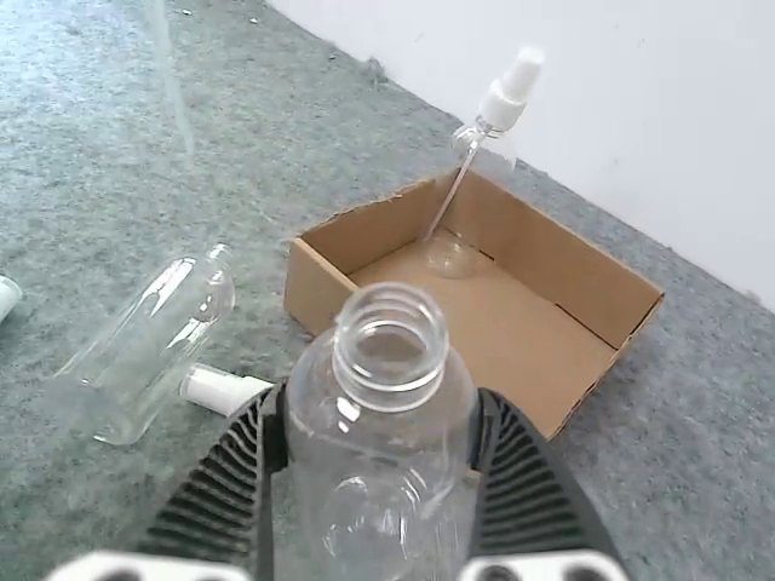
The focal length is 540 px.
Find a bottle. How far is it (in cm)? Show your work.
Pixel: (380, 402)
Edge pixels: (287, 431), (469, 431)
Size in the image = 469 - 287 = 182 px
Real size ≈ 4.0 cm
Distance = focal length · real size / size in the image = 540 · 4.0 / 182 = 11.9 cm
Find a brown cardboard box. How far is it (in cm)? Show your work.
Pixel: (550, 309)
Edge pixels: (323, 222), (619, 353)
Size in the image = √((619 - 323)² + (353 - 222)²) = 324 px
Real size ≈ 20.5 cm
Distance = focal length · real size / size in the image = 540 · 20.5 / 324 = 34.2 cm
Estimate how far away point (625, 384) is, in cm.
33.8
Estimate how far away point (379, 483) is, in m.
0.12
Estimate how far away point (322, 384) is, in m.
0.12
